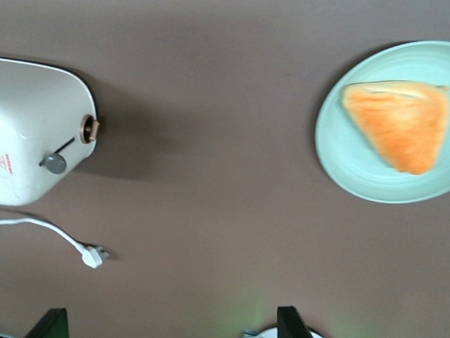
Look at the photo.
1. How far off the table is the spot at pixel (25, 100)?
0.119m
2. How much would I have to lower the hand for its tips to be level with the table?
0.345m
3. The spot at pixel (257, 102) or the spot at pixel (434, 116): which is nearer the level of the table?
the spot at pixel (257, 102)
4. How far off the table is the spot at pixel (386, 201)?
0.018m
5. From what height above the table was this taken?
0.449m
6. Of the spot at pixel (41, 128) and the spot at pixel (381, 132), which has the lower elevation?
the spot at pixel (381, 132)
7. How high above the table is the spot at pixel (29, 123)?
0.140m
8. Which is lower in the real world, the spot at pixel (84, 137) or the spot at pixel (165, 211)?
the spot at pixel (165, 211)
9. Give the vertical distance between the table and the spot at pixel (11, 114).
0.147m
